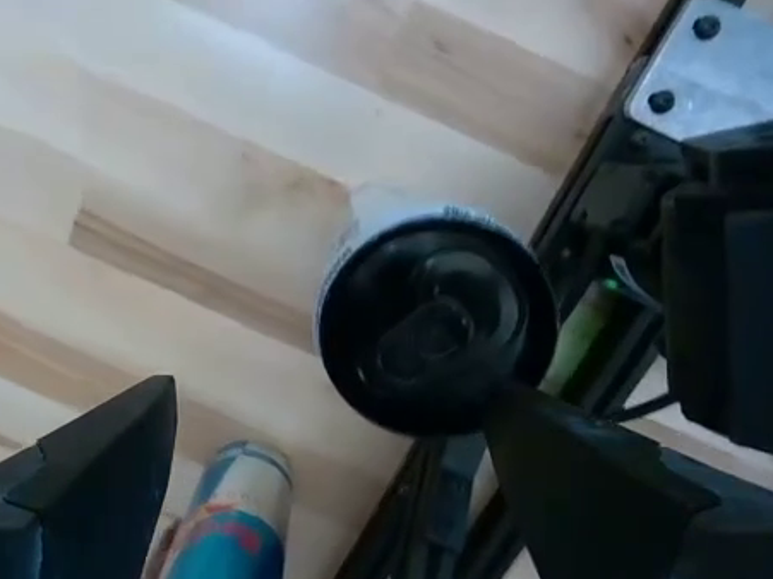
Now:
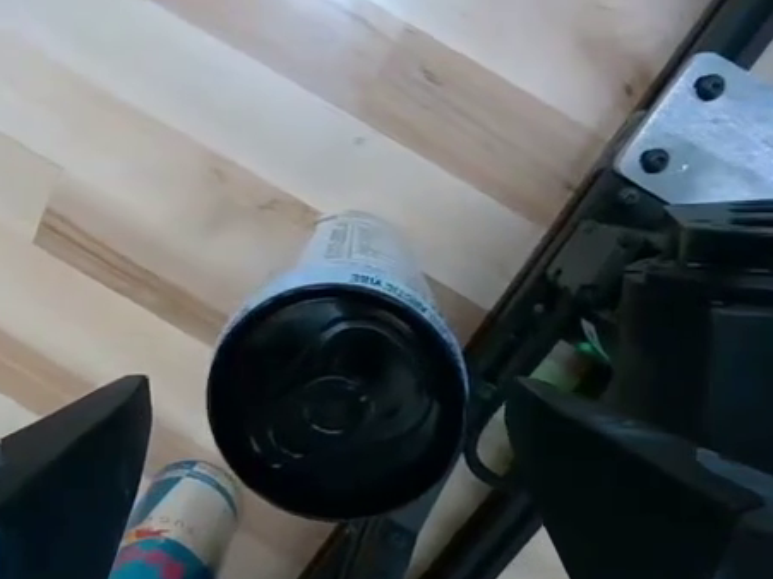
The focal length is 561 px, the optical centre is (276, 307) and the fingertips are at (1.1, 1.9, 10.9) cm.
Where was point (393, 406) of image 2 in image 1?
[491, 325]
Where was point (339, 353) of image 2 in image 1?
[439, 281]
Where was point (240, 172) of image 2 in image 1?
[266, 154]
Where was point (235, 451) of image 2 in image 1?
[347, 385]
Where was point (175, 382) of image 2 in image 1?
[220, 366]
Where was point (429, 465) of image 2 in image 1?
[530, 368]
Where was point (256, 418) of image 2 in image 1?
[364, 351]
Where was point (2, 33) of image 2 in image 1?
[20, 41]
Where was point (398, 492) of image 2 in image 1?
[497, 401]
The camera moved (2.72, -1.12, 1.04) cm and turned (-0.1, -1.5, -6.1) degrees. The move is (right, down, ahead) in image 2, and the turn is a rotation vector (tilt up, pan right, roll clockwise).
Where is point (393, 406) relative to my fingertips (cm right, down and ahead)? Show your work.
Same point in image 1: (491, 325)
Lens distortion: small
With the camera's turn undone = (491, 325) rotated by (0.1, 1.5, 6.1) degrees = (505, 348)
Shift in x = 505 − 393 = 112 px
Pixels from centre = 505 − 276 = 229 px
Depth = (focal length × move right − pixels from centre × move ahead) ÷ shift = (561 × 2.72 − 229 × 1.04) ÷ 112 = (1525.92 − 238.16) ÷ 112 = 1287.76 ÷ 112 = 11.5 cm
Right of the camera = (x − centre x) × depth ÷ focal length = (393 − 276) × 11.5 ÷ 561 = 2.4 cm
Down from the camera = (y − centre y) × depth ÷ focal length = (406 − 307) × 11.5 ÷ 561 = 2.0 cm
From the fingertips = (right, down, depth) − fingertips = (2.4, 2.0, 11.5) − (1.1, 1.9, 10.9) = (1.3, 0.1, 0.6) cm
Between the fingers? yes
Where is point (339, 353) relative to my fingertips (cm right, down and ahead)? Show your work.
Same point in image 1: (439, 281)
Lens distortion: small
With the camera's turn undone = (439, 281) rotated by (0.1, 1.5, 6.1) degrees = (457, 298)
Shift in x = 457 − 339 = 118 px
Pixels from centre = 457 − 276 = 181 px
Depth = (focal length × move right − pixels from centre × move ahead) ÷ shift = (561 × 2.72 − 181 × 1.04) ÷ 118 = (1525.92 − 188.24) ÷ 118 = 1337.68 ÷ 118 = 11.3 cm
Right of the camera = (x − centre x) × depth ÷ focal length = (339 − 276) × 11.3 ÷ 561 = 1.3 cm
Down from the camera = (y − centre y) × depth ÷ focal length = (353 − 307) × 11.3 ÷ 561 = 0.9 cm
From the fingertips = (right, down, depth) − fingertips = (1.3, 0.9, 11.3) − (1.1, 1.9, 10.9) = (0.2, -1.0, 0.4) cm
Between the fingers? maybe
